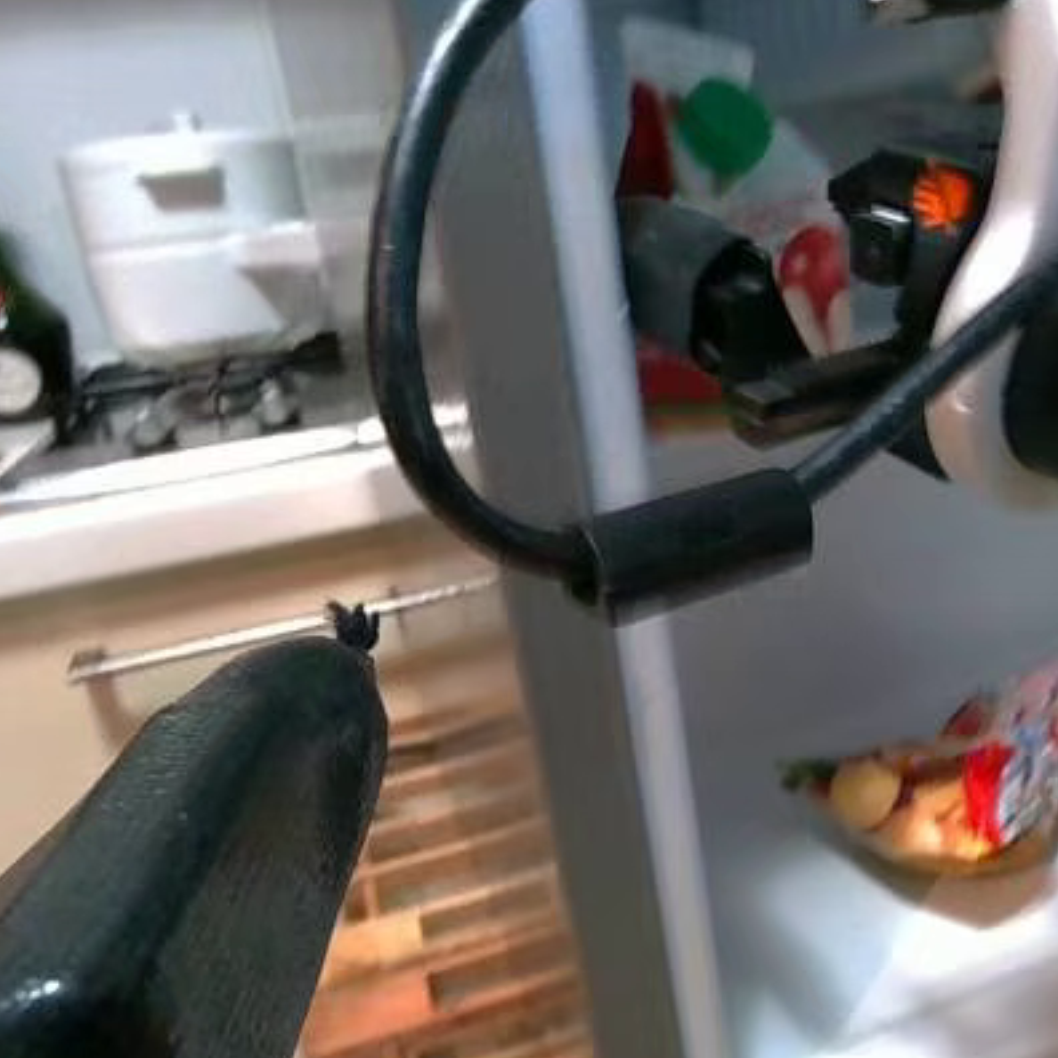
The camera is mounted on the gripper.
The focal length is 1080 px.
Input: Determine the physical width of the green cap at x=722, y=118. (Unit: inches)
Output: 1.1 in
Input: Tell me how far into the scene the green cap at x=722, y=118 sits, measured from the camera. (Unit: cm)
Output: 31.7 cm
